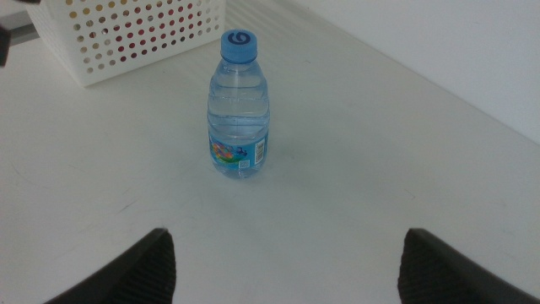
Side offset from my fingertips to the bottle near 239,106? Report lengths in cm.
Should be 3.6 centimeters left.
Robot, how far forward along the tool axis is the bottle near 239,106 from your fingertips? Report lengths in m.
Close to 0.244 meters.
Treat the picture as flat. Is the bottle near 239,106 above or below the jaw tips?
The bottle near 239,106 appears above the jaw tips in the picture.
